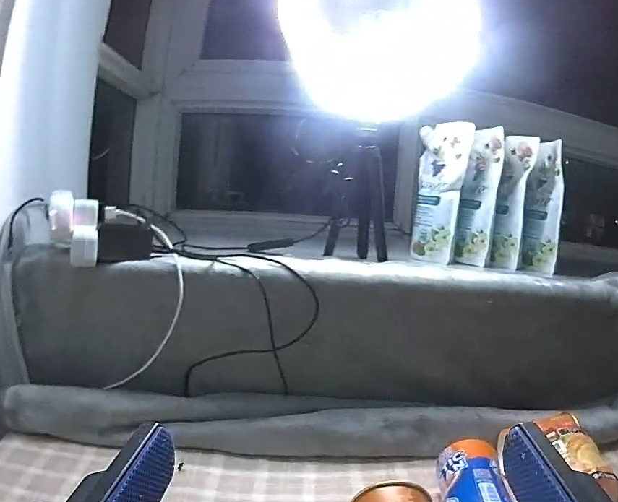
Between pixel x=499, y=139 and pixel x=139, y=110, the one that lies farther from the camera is pixel x=139, y=110.
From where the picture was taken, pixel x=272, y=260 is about 49.4 centimeters away.
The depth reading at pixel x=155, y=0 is 109.1 centimeters.
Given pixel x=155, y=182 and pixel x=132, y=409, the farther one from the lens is pixel x=155, y=182.
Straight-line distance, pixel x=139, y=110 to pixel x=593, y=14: 153.9 centimeters.
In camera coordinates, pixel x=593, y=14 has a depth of 119.5 centimeters.
